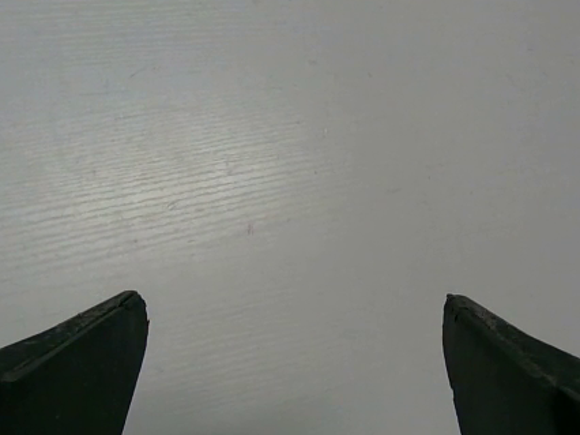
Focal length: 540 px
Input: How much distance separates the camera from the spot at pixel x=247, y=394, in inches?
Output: ~12.5 inches
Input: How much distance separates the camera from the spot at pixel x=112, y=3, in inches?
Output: ~13.2 inches
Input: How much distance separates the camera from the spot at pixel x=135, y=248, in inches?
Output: ~12.4 inches
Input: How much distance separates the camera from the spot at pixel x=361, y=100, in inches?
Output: ~14.6 inches
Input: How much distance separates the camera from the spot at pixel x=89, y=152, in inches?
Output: ~12.5 inches
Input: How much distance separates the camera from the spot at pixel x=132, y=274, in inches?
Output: ~12.3 inches
